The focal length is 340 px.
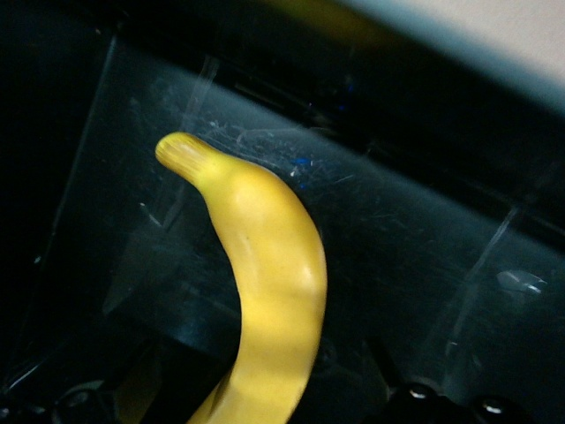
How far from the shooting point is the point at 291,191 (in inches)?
5.80

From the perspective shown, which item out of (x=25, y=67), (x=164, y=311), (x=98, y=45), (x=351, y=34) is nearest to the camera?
(x=351, y=34)

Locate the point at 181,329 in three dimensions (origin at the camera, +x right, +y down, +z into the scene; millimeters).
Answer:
(-55, 59, 179)

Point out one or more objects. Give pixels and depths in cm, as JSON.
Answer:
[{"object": "yellow banana", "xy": [274, 283], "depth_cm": 13.3}, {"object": "box floor", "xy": [397, 238], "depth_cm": 15.9}]

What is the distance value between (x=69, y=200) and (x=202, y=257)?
0.236 ft

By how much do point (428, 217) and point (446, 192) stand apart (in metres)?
0.014

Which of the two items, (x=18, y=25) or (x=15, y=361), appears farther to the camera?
(x=15, y=361)

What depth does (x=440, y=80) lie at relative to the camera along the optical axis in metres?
0.107

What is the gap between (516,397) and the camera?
0.171 metres

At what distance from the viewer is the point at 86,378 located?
0.623ft

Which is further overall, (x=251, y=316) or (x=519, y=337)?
(x=519, y=337)

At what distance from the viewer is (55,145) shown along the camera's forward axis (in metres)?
0.151

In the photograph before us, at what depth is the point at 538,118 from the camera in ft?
0.339

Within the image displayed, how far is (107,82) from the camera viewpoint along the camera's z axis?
0.153m

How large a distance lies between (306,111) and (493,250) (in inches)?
4.18

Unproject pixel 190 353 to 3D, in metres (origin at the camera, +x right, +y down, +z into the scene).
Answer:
(-0.051, 0.074, 0.182)

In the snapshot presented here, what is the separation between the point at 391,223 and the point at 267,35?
0.311 feet

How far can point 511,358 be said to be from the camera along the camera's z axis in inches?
6.55
